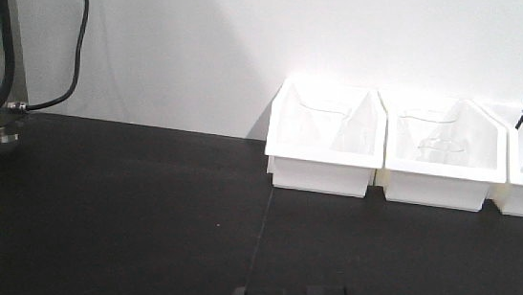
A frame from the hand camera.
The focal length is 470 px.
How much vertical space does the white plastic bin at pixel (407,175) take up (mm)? Its top is 106 mm up.
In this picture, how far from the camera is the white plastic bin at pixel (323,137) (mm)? Approximately 805 mm.
